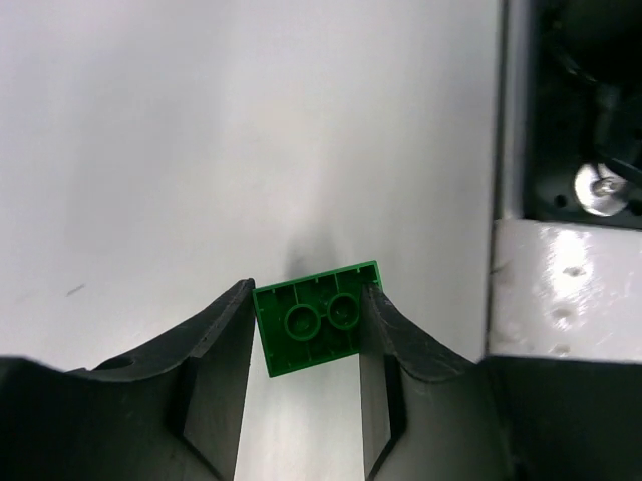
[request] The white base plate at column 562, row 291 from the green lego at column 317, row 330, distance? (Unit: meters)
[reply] 0.137 meters
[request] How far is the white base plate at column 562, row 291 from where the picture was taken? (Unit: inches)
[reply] It's 7.6 inches away.
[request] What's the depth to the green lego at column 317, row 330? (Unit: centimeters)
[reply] It's about 13.3 centimeters away.
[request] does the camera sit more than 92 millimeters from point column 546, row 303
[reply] yes
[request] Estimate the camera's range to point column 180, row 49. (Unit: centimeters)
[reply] Around 19.7 centimeters.
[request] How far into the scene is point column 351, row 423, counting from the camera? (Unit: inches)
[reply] Approximately 7.2 inches.
